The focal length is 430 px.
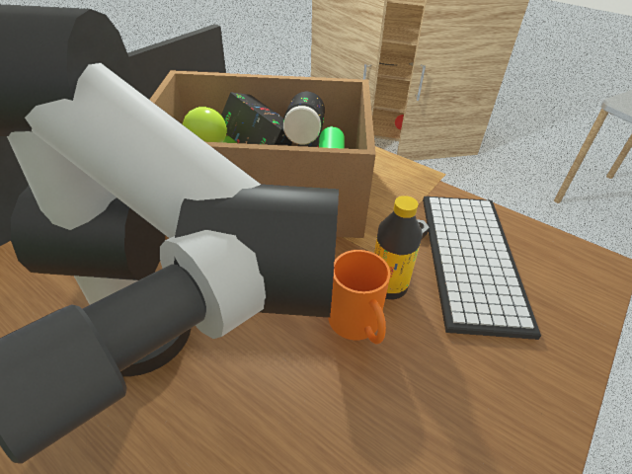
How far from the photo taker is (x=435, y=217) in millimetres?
766

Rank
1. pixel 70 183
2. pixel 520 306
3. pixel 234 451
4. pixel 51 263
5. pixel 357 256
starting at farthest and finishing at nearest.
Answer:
pixel 520 306 > pixel 357 256 > pixel 234 451 > pixel 51 263 > pixel 70 183

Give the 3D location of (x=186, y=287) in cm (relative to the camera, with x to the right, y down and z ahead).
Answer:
(-8.5, 3.3, 28.2)

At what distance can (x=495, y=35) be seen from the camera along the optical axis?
5.618 feet

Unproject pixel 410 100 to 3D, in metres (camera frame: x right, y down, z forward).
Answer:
(0.404, -0.586, 1.838)

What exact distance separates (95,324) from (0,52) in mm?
215

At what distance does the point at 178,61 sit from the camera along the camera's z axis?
0.981 m

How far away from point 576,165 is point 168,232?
6.038 feet

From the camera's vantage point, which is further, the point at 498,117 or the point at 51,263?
the point at 498,117

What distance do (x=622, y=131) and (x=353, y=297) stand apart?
2505 mm

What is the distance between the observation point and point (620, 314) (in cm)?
64.2

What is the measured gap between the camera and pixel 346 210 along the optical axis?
0.705 meters

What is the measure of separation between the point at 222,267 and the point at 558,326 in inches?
21.56

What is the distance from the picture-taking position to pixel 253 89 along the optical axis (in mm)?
829

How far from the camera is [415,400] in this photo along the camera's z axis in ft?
1.759

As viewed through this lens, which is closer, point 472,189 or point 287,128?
point 287,128

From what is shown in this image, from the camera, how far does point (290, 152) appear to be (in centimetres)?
63.3

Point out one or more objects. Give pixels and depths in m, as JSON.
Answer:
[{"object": "jar", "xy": [304, 118], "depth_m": 0.700}, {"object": "keyboard", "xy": [476, 271], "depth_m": 0.675}, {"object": "bottle", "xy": [399, 244], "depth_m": 0.572}, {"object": "box", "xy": [253, 121], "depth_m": 0.770}]
